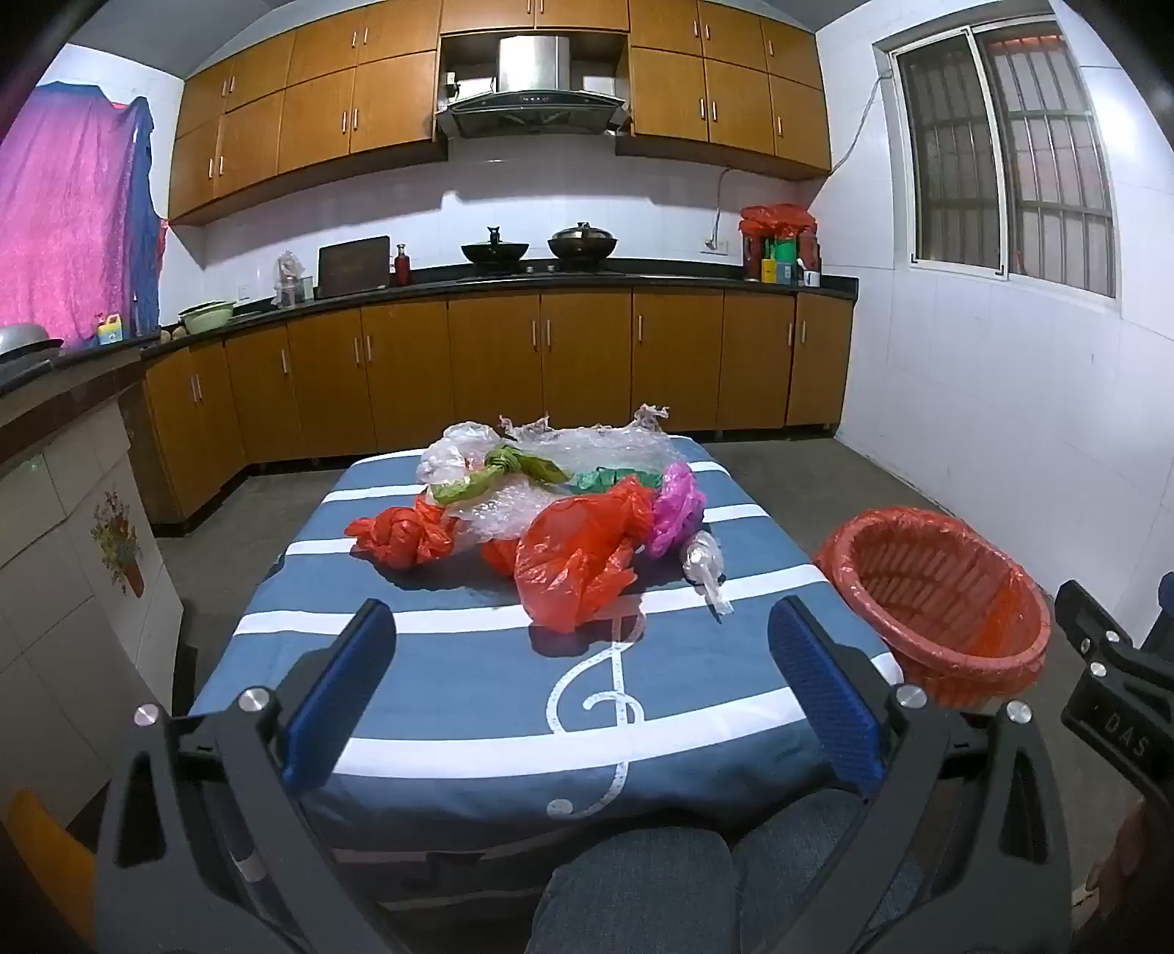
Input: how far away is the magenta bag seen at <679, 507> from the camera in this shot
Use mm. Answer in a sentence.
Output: The z-distance from the camera to the magenta bag seen at <679, 507> is 390 mm.
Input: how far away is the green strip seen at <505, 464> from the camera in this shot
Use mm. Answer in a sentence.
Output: The z-distance from the camera to the green strip seen at <505, 464> is 425 mm.
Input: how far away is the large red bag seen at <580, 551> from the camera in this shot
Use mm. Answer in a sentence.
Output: The z-distance from the camera to the large red bag seen at <580, 551> is 336 mm.
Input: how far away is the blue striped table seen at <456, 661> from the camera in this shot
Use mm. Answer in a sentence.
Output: The z-distance from the camera to the blue striped table seen at <456, 661> is 302 mm.
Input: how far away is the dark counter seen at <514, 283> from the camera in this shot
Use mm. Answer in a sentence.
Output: The z-distance from the camera to the dark counter seen at <514, 283> is 1660 mm.
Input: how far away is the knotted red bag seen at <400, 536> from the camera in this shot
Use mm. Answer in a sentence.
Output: The z-distance from the camera to the knotted red bag seen at <400, 536> is 372 mm.
